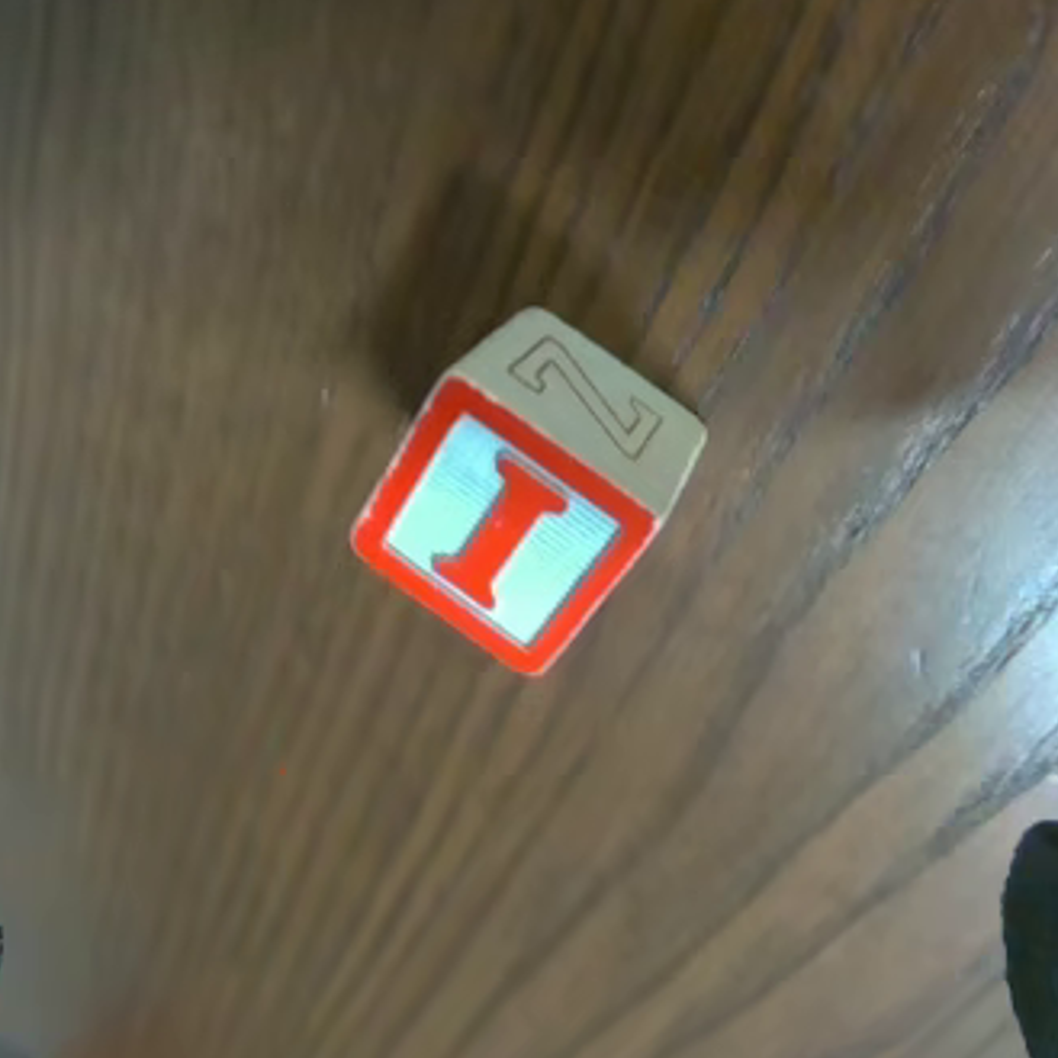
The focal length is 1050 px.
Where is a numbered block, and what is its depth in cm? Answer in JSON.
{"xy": [532, 483], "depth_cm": 11.6}
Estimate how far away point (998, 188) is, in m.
0.12
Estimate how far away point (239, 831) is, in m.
0.21
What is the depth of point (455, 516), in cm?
12.1
